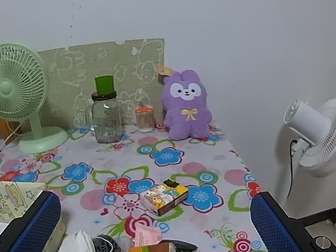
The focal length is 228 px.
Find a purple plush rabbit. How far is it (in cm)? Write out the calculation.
Pixel: (187, 108)
Edge pixels: (164, 109), (206, 103)
Apparent size = √((206 - 164)² + (109 - 103)²) = 42 px
True size ≈ 12.7 cm
Distance from the camera = focal length · true size / apparent size = 228 · 12.7 / 42 = 68.9 cm
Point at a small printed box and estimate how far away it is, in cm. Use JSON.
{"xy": [163, 197], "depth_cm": 37.9}
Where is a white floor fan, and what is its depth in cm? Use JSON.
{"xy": [320, 137], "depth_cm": 60.6}
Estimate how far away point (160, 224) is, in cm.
34.4
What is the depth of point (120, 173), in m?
0.49
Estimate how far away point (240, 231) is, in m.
0.31
